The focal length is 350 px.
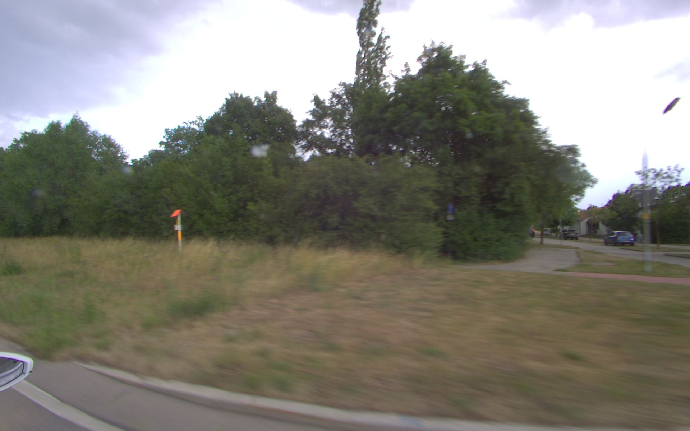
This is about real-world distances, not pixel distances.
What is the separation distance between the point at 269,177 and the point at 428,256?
8.81 metres

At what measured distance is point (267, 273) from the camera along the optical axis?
8.59m

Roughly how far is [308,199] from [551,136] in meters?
12.1

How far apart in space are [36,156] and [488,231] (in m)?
35.3

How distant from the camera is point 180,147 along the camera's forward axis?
3692 centimetres

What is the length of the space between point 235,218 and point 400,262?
1110 cm

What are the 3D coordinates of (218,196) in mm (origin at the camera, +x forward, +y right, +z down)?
(16881, -6089, -1174)

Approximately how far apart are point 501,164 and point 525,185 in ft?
5.90

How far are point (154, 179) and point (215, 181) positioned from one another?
587cm

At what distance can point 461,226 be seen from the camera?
18053 mm

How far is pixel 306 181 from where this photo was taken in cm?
1375

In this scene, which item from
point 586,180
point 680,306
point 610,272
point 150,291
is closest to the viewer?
point 680,306

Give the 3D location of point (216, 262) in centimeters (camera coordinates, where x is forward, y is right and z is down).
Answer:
(961, -350, 107)

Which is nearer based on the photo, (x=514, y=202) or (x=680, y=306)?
(x=680, y=306)

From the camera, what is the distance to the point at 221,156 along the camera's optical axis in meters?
20.0

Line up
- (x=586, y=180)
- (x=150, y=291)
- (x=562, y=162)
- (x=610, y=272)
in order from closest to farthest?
(x=150, y=291), (x=610, y=272), (x=562, y=162), (x=586, y=180)

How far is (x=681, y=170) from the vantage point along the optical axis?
2745 cm

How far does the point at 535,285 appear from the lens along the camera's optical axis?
28.1 feet

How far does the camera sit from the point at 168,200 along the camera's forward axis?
22.1 meters

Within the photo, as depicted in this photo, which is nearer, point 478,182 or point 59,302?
point 59,302

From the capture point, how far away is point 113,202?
22.3 meters

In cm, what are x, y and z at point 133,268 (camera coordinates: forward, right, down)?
(1034, -622, 130)

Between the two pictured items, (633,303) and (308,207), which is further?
(308,207)
